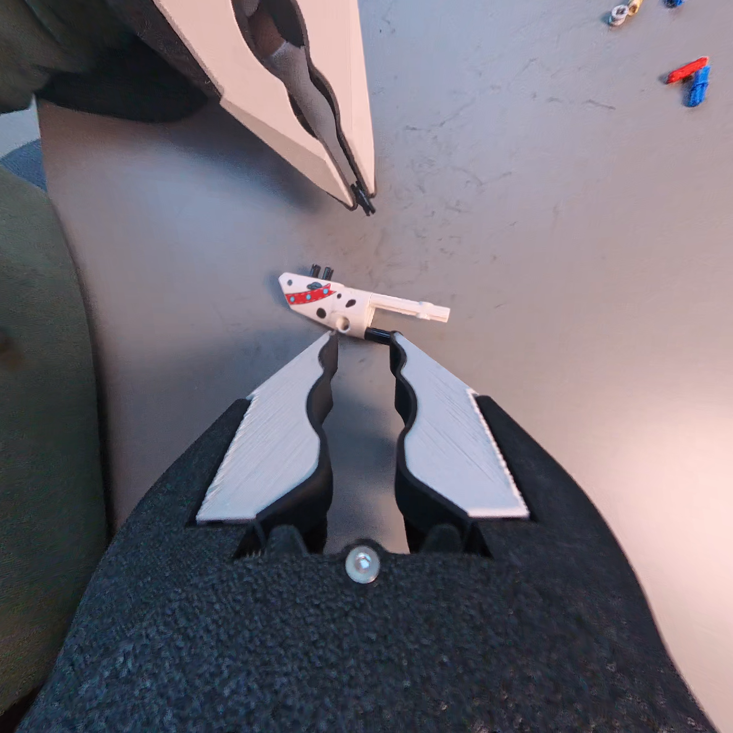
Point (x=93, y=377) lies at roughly 189 mm from the camera.
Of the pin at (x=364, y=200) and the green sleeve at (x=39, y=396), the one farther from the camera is the green sleeve.
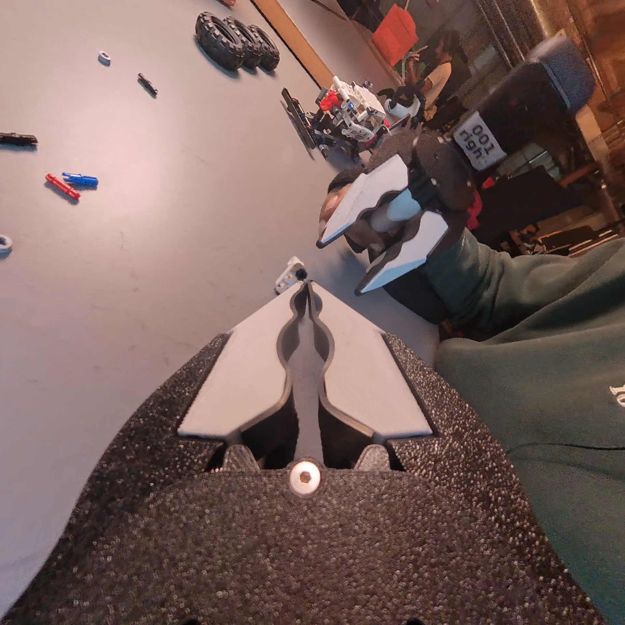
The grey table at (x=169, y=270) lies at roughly 166 mm from the camera.
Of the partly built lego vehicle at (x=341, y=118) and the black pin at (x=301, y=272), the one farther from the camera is the partly built lego vehicle.
